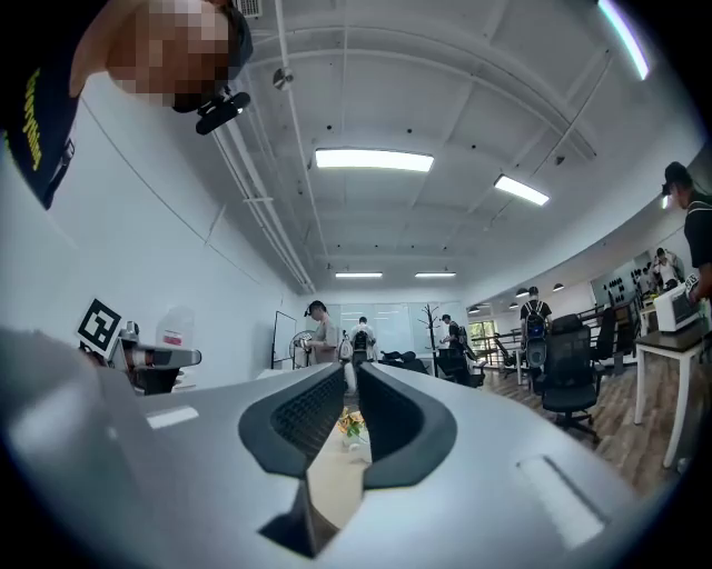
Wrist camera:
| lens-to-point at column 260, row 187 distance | 1.63 meters. |
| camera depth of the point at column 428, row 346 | 4.74 meters. |
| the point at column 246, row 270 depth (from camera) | 2.42 meters. |
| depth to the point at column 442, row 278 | 5.47 meters. |
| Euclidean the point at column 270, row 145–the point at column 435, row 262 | 5.42 meters. |
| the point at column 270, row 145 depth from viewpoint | 1.80 meters. |
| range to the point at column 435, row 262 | 5.37 meters. |
